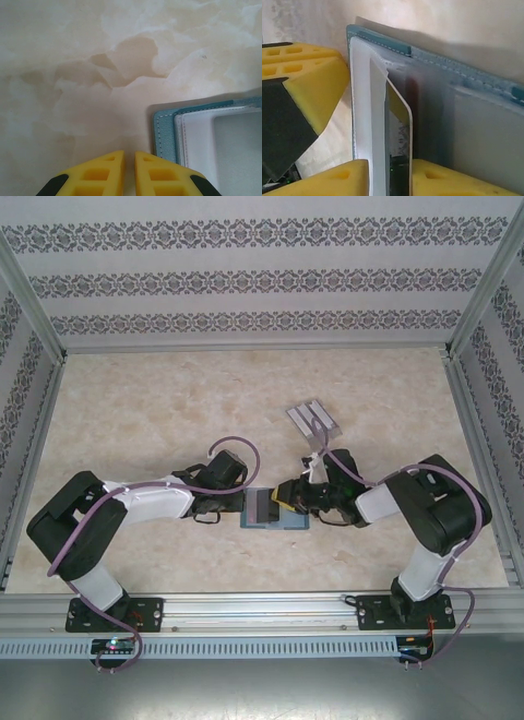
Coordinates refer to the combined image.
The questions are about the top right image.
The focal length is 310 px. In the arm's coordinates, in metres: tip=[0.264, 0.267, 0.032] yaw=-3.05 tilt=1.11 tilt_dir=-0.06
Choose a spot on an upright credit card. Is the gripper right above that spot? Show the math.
Upright credit card: at (396, 125)
Where the gripper would land: (439, 157)
Gap right in the image ≈ -0.011 m
Gap up in the image ≈ 0.010 m
Image right, in the arm's axes = (cos(yaw), sin(yaw)) = (cos(-3.05), sin(-3.05)) = (-0.996, -0.091)
Image up, in the arm's axes = (-sin(yaw), cos(yaw)) = (0.091, -0.996)
Move = gap right × image right + gap up × image up = -0.011 × (-0.996, -0.091) + 0.010 × (0.091, -0.996) = (0.012, -0.009) m
New position = tip + move = (0.264, 0.267) + (0.012, -0.009) = (0.276, 0.258) m
Length of the move = √(0.012² + (-0.009)²) = 0.015 m
Lined up (within 0.02 m)? 0.015 < 0.02, so yes
